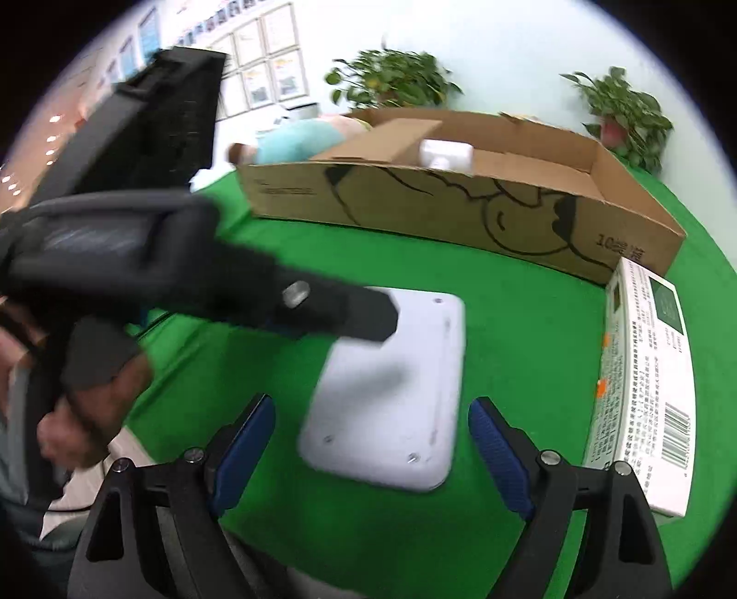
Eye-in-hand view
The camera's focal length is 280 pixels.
Am I right that the surface at (353, 467) is closer to the camera than the surface at (488, 379), or not?
Yes
farther from camera: the surface at (574, 314) or the surface at (440, 553)?
The surface at (574, 314)
At what distance from the camera does the surface at (418, 83) appear, in inches?
30.8 inches
Which of the surface at (452, 91) and the surface at (274, 207) is at the greater distance from the camera?
The surface at (452, 91)
The surface at (353, 467) from the surface at (452, 91), distance, in inches?
54.0 inches
